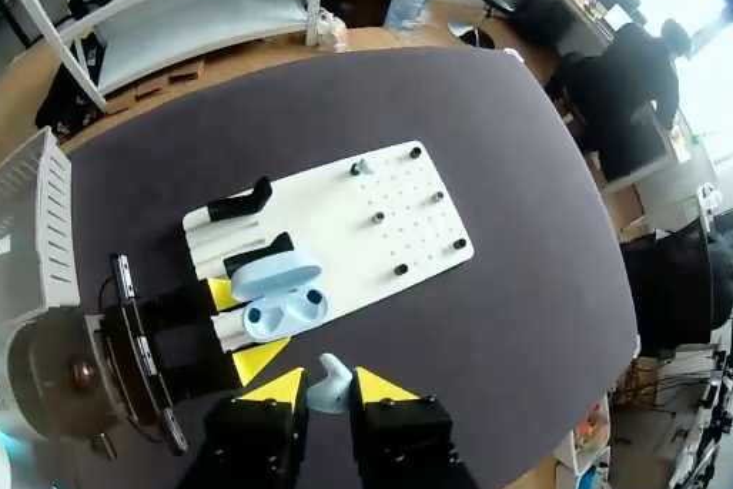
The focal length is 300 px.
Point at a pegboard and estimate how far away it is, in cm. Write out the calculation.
Pixel: (325, 206)
Edge pixels: (302, 172), (354, 310)
Size in pixels = sqrt((354 - 302)**2 + (310 - 172)**2) = 147 px
Physical size ~ 15.9 cm
Depth = focal length * physical size / size in pixels = 300 * 15.9 / 147 = 32.4 cm
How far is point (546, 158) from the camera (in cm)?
39.4
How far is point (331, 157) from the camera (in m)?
0.34
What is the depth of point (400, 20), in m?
1.29
